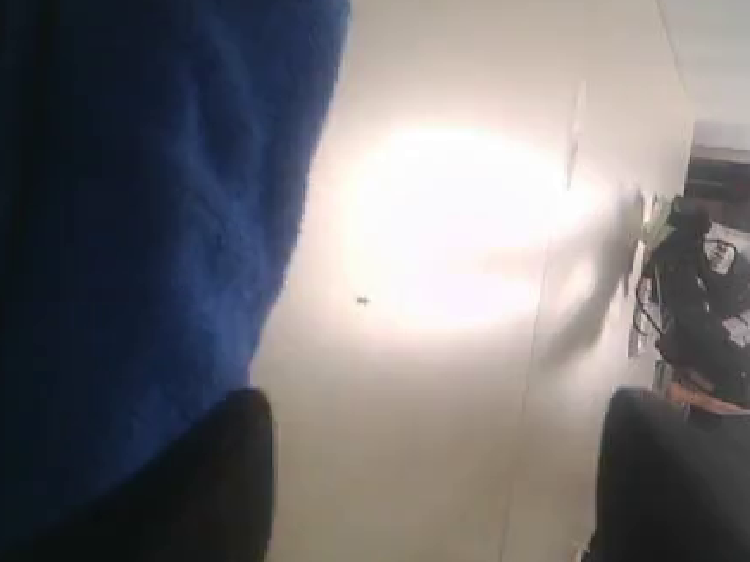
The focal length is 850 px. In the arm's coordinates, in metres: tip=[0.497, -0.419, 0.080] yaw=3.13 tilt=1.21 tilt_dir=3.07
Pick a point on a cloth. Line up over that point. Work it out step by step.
Cloth: pixel (85, 181)
Spot straight below the gripper: (64, 395)
Error right in the image ≈ 0.016 m
Error up in the image ≈ 0.031 m
Image right, in the arm's axes = (cos(yaw), sin(yaw)) = (cos(3.13), sin(3.13)) = (-1.000, 0.012)
Image up, in the arm's axes = (-sin(yaw), cos(yaw)) = (-0.012, -1.000)
Move = error right × image right + error up × image up = 0.016 × (-1.000, 0.012) + 0.031 × (-0.012, -1.000) = (-0.016, -0.031) m
Goal = tip + move = (0.497, -0.419) + (-0.016, -0.031) = (0.481, -0.450) m
Length of the move = √((-0.016)² + (-0.031)²) = 0.035 m
Already lined up (within 0.02 m)? 0.035 ≥ 0.02, so no
